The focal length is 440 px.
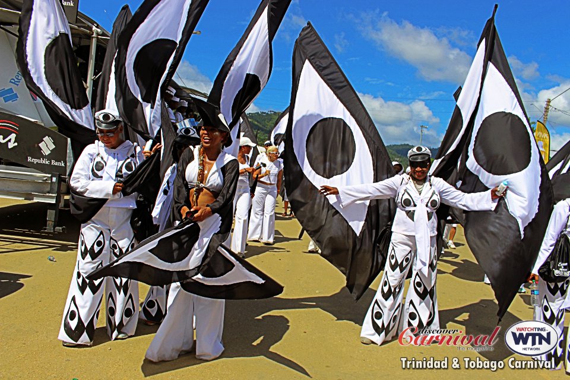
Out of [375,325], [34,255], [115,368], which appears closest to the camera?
[115,368]

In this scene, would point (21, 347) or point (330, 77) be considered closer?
point (21, 347)

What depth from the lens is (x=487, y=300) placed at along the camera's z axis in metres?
6.25

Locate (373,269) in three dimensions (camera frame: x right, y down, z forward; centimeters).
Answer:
(94, 85, 465)

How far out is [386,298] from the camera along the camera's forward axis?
14.1 feet

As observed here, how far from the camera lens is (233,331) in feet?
14.3

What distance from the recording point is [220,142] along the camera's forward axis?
3711mm

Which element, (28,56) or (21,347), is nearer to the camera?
(21,347)

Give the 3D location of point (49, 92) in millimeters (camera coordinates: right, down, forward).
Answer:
(-2637, -1094, 4883)

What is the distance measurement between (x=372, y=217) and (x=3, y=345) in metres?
3.67

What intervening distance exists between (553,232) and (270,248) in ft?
18.4

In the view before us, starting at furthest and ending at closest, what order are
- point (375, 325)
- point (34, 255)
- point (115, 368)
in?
point (34, 255)
point (375, 325)
point (115, 368)

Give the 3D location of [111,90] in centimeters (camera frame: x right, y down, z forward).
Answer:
(-191, -109, 480)

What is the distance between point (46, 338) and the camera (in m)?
3.85

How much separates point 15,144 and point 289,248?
5.22 metres

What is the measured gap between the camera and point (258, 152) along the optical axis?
1162 cm

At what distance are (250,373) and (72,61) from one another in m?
4.03

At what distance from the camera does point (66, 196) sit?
11.2m

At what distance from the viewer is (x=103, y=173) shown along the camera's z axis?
3898 mm

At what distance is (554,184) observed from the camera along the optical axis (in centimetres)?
455

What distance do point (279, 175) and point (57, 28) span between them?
8.73 meters

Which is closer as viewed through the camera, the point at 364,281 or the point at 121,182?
the point at 121,182

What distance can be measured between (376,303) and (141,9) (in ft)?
13.1
